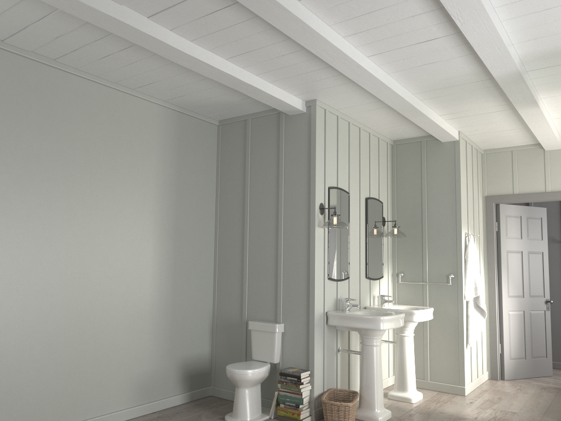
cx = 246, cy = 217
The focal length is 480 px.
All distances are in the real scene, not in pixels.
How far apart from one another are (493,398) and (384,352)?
1.13m

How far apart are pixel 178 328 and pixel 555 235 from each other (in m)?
5.34

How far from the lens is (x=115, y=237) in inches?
157

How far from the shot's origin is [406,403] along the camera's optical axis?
468 centimetres

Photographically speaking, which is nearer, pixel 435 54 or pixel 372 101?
pixel 435 54

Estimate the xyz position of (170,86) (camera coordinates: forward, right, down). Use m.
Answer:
(4.08, -0.64, -1.11)

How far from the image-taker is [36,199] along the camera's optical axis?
11.4 ft

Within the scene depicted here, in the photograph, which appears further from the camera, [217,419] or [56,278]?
[217,419]

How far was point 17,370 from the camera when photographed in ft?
10.9

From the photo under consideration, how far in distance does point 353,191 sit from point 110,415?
3006mm

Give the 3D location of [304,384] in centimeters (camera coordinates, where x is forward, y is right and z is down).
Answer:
(401, 48, 138)

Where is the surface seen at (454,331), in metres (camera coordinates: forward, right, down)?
(5.10, 2.19, 1.19)

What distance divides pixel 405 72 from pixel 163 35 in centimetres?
184

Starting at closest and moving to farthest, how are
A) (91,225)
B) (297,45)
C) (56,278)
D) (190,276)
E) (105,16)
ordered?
(105,16), (297,45), (56,278), (91,225), (190,276)

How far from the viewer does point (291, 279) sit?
434cm

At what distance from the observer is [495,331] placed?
5.76 m

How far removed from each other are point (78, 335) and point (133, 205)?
1148 mm

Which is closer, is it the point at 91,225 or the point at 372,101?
the point at 91,225

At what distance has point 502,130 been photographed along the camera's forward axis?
5.19m

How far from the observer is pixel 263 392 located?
442 centimetres

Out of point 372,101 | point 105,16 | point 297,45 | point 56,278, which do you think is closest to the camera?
point 105,16

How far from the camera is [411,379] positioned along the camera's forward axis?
4767 millimetres

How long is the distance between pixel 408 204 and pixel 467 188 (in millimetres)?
648
